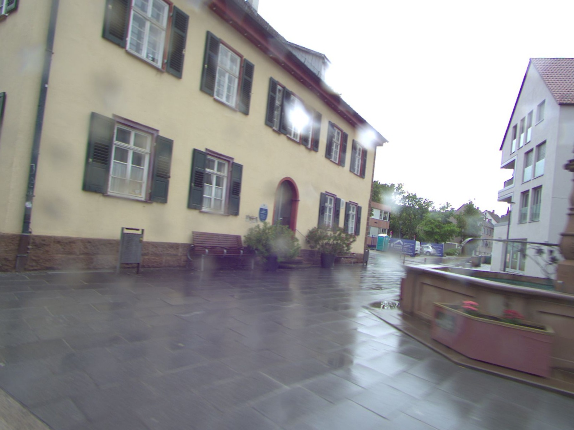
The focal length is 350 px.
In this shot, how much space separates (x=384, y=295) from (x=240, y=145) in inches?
238

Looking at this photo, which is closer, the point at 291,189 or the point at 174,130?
the point at 174,130

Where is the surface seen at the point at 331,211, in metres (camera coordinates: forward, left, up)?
(16.73, -2.11, 0.15)

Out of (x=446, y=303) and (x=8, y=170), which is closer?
(x=446, y=303)

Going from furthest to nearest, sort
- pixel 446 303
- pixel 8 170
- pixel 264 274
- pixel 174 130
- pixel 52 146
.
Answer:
pixel 264 274 → pixel 174 130 → pixel 52 146 → pixel 8 170 → pixel 446 303

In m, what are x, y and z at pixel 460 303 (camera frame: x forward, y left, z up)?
(4.95, -2.47, -1.22)

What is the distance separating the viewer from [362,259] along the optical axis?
64.9 ft

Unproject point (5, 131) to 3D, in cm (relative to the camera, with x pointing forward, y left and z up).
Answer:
(661, 510, 145)

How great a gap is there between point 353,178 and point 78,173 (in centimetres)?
1350

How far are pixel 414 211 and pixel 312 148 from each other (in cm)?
5731

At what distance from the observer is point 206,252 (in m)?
9.56

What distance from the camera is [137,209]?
8221 millimetres

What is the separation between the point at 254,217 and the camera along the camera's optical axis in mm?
11800

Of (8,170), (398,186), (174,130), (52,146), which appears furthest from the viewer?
(398,186)

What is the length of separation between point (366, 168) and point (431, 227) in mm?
41731

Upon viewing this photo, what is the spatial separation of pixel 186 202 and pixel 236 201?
6.11 feet

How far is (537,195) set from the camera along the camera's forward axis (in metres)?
24.2

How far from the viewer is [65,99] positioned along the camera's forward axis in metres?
6.92

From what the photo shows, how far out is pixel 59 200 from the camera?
6.87 metres

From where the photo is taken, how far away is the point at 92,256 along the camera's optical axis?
737 cm

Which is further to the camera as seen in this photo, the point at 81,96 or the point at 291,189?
the point at 291,189

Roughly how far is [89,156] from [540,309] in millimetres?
8121

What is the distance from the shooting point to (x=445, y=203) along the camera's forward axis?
2309 inches
